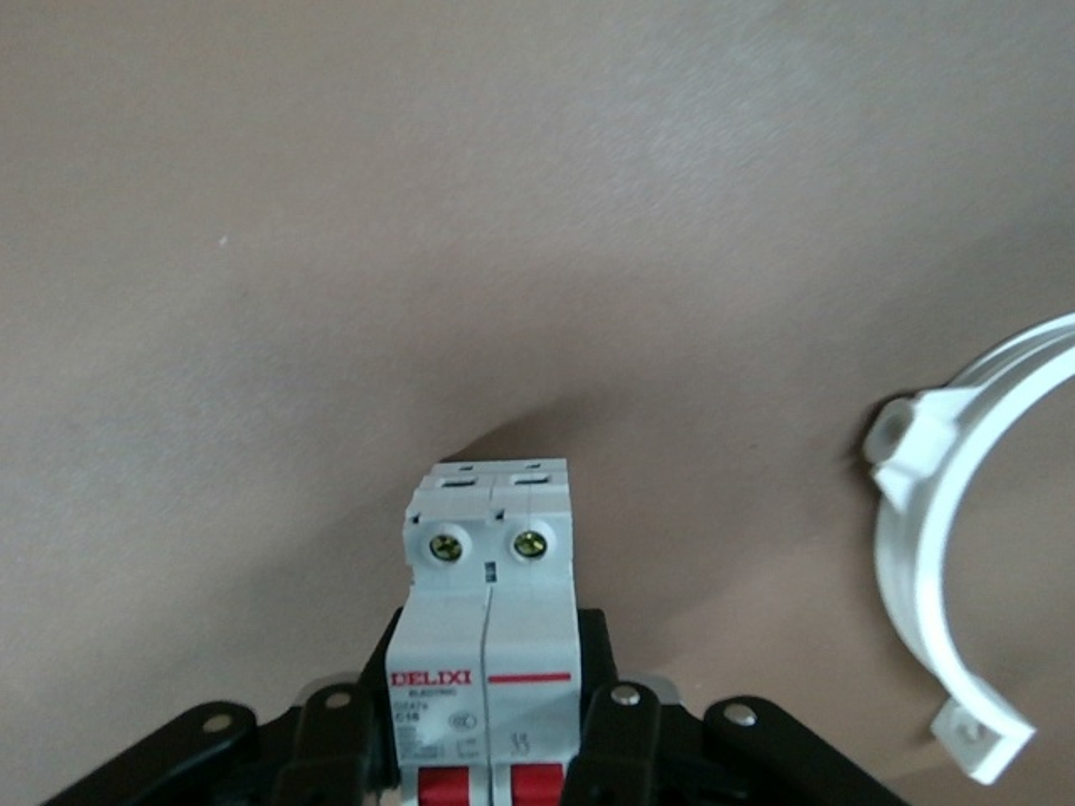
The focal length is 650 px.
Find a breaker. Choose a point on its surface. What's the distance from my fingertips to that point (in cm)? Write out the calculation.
Where the fingertips would meet: at (498, 642), depth ≈ 16.4 cm
Breaker: at (482, 664), depth ≈ 11.8 cm
Ahead = object depth - fingertip depth = 11.8 - 16.4 = -4.6 cm
Right of the fingertips ≈ 0.0 cm
Down from the fingertips ≈ -1.3 cm
Total distance = √(ahead² + right² + down²) = √((-4.6)² + 0.0² + (-1.3)²) = 4.8 cm
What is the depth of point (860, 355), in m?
0.168
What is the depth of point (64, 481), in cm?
17.9
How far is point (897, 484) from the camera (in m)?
0.161
